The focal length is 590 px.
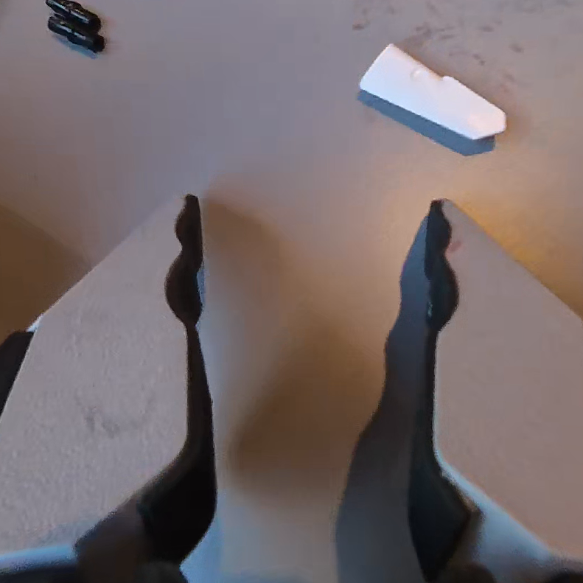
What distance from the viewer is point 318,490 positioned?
0.14 m

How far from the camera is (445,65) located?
160 millimetres

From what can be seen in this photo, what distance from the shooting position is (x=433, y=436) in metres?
0.08

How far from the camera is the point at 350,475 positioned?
0.469 feet

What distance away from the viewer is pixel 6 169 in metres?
0.17

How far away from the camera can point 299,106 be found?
0.531ft

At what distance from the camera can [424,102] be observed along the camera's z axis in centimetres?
15.1

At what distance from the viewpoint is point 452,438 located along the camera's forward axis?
0.247 ft

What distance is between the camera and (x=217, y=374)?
151 millimetres
